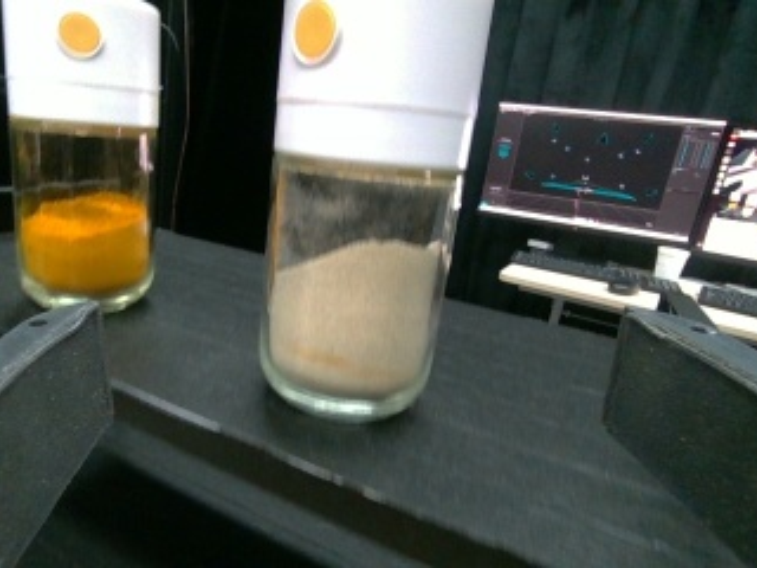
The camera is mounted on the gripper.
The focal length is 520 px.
The real width of the monitor seen at (597, 171) is roughly 0.4 meters.
Along the camera's viewing axis, the white cap seen at (81, 43) is 0.2 meters out.
